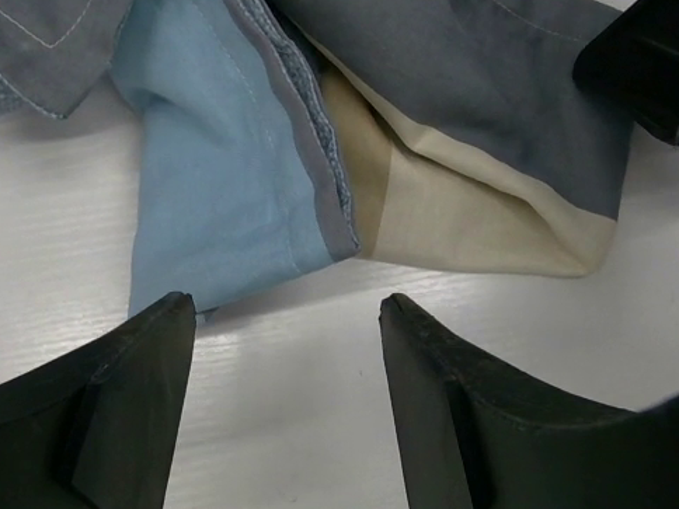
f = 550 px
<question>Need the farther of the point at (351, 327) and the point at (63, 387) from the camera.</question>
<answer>As for the point at (351, 327) and the point at (63, 387), the farther away is the point at (351, 327).</answer>
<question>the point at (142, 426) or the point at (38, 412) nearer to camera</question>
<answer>Between the point at (142, 426) and the point at (38, 412), the one closer to the camera is the point at (38, 412).</answer>
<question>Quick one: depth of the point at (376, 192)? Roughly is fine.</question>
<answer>The camera sees the point at (376, 192) at a depth of 0.22 meters.</answer>
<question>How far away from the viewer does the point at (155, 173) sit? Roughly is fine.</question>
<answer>In this image, the depth of the point at (155, 173) is roughly 0.20 meters.</answer>
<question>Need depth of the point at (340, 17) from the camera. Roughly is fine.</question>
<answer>The point at (340, 17) has a depth from the camera of 0.19 meters.</answer>
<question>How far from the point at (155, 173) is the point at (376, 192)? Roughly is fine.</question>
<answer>A string stretched from the point at (376, 192) to the point at (155, 173) would measure 0.09 meters.</answer>
